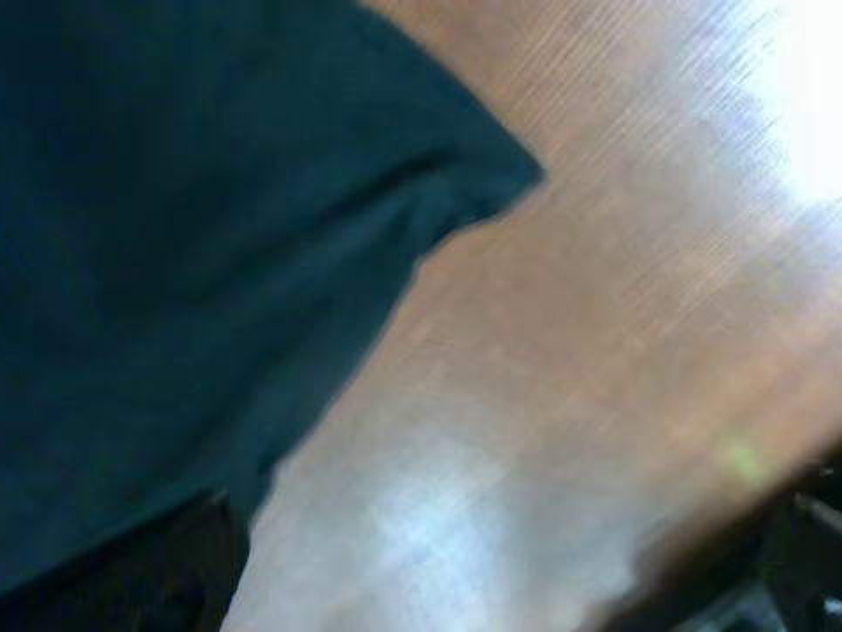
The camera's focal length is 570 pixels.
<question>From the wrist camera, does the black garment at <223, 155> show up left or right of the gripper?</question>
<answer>left</answer>
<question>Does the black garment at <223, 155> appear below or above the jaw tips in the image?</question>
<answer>above</answer>
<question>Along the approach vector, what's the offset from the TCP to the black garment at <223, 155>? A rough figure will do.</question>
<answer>0.12 meters</answer>
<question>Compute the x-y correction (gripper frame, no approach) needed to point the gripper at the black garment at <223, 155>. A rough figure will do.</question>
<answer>left by 0.09 meters, up by 0.04 meters</answer>
